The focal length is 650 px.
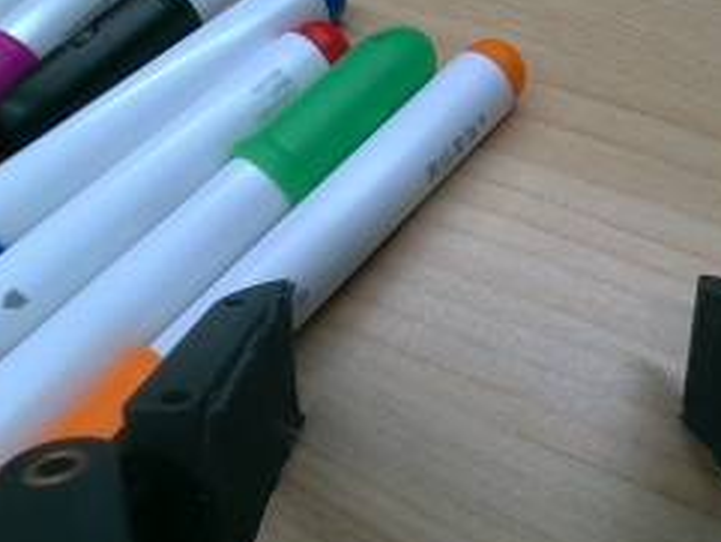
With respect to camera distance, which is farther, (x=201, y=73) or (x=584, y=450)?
(x=201, y=73)

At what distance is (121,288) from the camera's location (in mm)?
109

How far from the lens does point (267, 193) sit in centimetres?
11.8

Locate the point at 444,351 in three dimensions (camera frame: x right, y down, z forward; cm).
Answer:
(1.5, 1.4, 11.2)

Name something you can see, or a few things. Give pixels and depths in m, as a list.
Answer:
- orange marker [372,199]: 0.114 m

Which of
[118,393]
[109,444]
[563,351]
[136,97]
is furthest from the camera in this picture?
[136,97]

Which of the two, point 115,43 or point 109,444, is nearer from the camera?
point 109,444

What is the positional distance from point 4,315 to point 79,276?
0.012m

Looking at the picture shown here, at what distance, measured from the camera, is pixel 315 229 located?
4.36 inches

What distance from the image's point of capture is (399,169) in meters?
0.118

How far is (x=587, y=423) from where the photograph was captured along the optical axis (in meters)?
0.102

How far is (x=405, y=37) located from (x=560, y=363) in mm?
74

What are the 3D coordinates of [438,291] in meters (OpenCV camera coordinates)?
(0.014, 0.004, 0.118)

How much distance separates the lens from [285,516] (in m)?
0.101

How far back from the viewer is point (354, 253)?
0.114 meters

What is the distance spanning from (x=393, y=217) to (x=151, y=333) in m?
0.045

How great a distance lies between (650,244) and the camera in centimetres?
11.8

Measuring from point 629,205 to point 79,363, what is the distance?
0.325 ft
